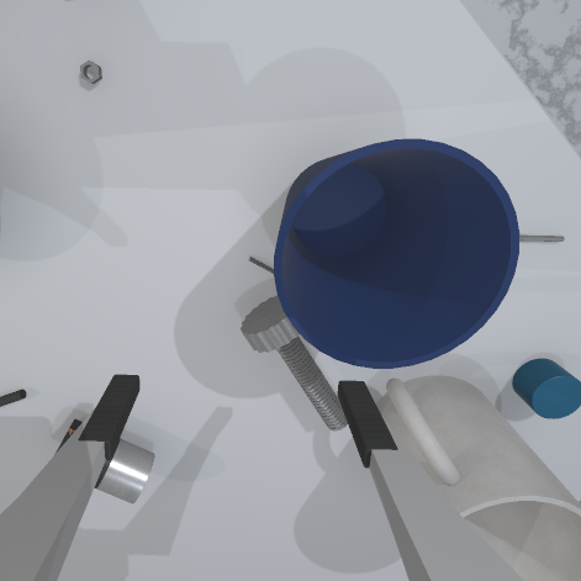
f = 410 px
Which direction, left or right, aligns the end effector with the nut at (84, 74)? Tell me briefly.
In the photo, the nut at (84, 74) is found to the left of the gripper.
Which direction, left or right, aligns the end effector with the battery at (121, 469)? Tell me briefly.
In the photo, the battery at (121, 469) is found to the left of the gripper.
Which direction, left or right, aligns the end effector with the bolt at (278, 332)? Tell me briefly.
In the photo, the bolt at (278, 332) is found to the right of the gripper.
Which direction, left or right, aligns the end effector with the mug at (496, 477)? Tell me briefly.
In the photo, the mug at (496, 477) is found to the right of the gripper.
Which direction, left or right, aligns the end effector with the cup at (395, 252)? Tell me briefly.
In the photo, the cup at (395, 252) is found to the right of the gripper.
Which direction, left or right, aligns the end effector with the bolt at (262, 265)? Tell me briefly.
In the photo, the bolt at (262, 265) is found to the right of the gripper.
